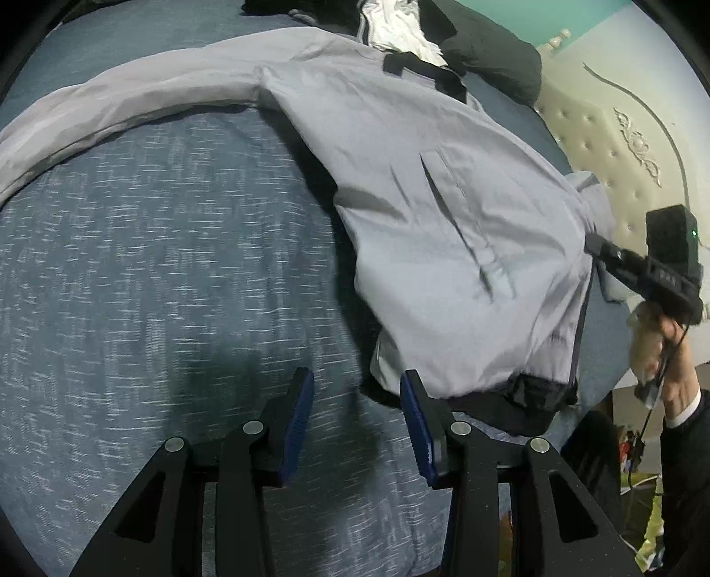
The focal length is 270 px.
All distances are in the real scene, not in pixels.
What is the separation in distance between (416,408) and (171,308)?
147mm

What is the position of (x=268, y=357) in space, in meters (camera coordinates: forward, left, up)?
(0.163, 0.055, -0.033)

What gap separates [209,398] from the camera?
13.7 centimetres

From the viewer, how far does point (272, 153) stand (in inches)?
8.12

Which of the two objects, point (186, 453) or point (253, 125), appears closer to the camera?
point (186, 453)

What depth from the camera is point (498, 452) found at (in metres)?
0.07

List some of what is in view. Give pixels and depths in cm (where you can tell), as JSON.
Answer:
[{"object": "grey jacket", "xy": [444, 213]}, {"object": "blue bedspread", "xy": [155, 275], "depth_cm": 13.9}]

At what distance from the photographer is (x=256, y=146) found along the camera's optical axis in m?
0.20

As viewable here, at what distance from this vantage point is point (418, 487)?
7.03 inches

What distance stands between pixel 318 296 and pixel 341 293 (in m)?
0.02

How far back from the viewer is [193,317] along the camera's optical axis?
14.6cm

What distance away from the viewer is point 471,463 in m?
0.06

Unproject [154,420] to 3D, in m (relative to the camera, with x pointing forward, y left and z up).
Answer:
(0.116, 0.116, -0.067)

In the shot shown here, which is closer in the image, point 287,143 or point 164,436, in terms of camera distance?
point 164,436

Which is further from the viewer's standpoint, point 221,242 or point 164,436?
point 221,242

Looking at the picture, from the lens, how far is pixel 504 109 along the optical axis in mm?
673

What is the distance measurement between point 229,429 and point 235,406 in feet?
0.05

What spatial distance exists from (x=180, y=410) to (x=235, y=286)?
0.09 meters
